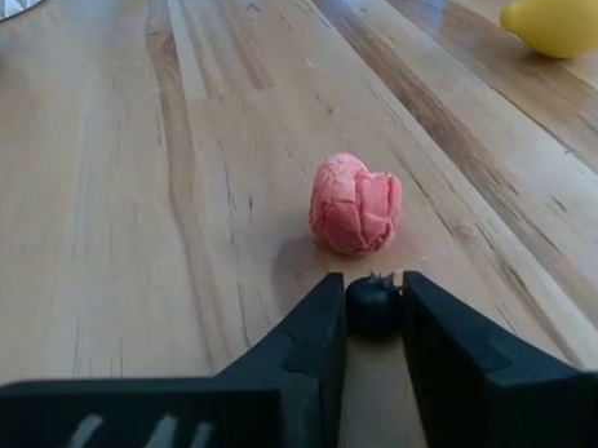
With the gripper camera view in mind, would the pink lumpy fruit @ <357, 194> be wider than 39 mm? (Y/N)
Answer: N.
Regarding the picture, is the tiny dark round toy @ <373, 293> down or up from the pink lumpy fruit @ <357, 194>?
Answer: Down.
